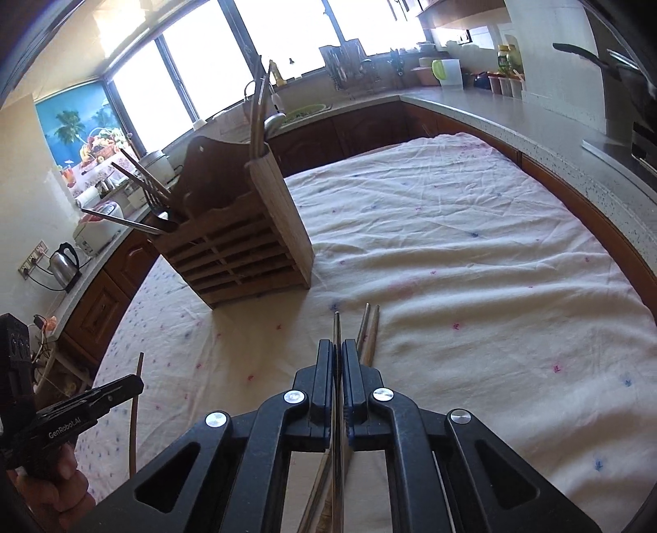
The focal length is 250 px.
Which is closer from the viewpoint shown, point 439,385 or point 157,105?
point 439,385

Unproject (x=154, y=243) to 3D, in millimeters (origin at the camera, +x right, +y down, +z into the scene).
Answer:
(-194, -41, 222)

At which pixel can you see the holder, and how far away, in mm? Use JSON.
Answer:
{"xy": [246, 246], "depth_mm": 227}

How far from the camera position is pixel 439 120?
0.626 meters

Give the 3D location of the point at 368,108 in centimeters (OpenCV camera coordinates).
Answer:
(17.1, -84.2, 101.5)

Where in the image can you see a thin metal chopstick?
(336, 324)

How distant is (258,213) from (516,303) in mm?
229

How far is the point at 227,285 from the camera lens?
26.9 centimetres

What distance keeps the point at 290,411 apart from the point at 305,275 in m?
0.195

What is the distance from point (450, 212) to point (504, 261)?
0.100 meters

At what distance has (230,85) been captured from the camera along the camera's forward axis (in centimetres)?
141.7

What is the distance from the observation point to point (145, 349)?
0.282 m

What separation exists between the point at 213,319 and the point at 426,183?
345 mm

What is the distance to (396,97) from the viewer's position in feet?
3.137

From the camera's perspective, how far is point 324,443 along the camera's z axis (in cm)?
6.3

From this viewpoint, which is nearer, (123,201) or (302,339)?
(302,339)

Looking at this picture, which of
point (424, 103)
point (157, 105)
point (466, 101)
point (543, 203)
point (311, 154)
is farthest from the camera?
point (157, 105)

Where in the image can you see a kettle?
(66,260)

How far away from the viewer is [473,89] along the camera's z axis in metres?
0.770

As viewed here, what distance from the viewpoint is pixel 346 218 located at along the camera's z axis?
0.336 m
